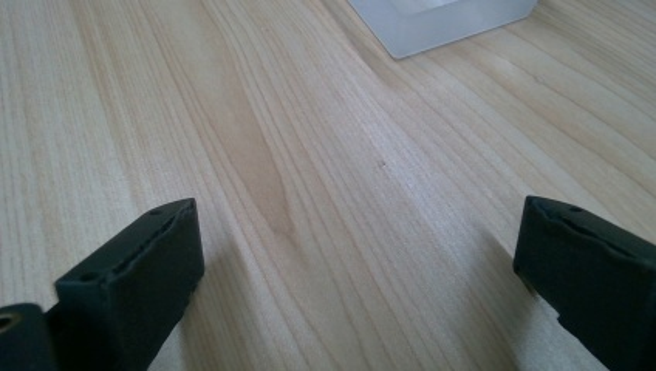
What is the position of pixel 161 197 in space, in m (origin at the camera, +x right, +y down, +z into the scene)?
(-0.053, 0.004, 0.107)

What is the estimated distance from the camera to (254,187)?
0.11 m

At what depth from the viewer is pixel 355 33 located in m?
0.14

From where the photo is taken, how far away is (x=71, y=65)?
135 mm

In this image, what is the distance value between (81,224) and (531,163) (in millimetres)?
145

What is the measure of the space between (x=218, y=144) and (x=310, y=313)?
64 mm

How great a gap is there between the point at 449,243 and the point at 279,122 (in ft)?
0.23

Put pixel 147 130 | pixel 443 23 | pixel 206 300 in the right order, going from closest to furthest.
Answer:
pixel 206 300 → pixel 147 130 → pixel 443 23

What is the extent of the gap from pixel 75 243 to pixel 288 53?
100 millimetres

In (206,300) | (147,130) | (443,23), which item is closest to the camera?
(206,300)

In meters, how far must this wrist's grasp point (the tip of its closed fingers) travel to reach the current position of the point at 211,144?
0.05

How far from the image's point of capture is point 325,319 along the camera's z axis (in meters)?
0.09

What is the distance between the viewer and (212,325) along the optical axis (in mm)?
89

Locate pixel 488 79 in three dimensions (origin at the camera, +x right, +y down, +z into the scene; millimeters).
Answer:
(62, -41, 130)

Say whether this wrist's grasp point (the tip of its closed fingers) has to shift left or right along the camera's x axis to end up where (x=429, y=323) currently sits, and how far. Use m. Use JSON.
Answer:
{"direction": "right", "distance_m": 0.018}

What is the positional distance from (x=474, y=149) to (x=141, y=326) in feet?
0.35

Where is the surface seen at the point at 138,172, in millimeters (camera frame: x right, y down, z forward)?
(-63, -4, 111)

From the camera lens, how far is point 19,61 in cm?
13.6

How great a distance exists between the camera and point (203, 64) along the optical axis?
13.5 cm

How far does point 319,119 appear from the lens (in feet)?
0.40

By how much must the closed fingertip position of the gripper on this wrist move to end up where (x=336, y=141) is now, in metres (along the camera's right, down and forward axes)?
(-0.006, -0.022, 0.004)

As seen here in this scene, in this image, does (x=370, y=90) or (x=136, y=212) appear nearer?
(x=136, y=212)

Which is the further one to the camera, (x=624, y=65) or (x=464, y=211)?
(x=624, y=65)

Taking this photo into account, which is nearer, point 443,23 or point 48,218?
point 48,218

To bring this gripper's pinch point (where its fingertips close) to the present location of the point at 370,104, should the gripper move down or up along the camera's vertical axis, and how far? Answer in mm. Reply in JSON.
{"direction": "up", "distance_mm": 36}

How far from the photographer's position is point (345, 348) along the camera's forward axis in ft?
0.28
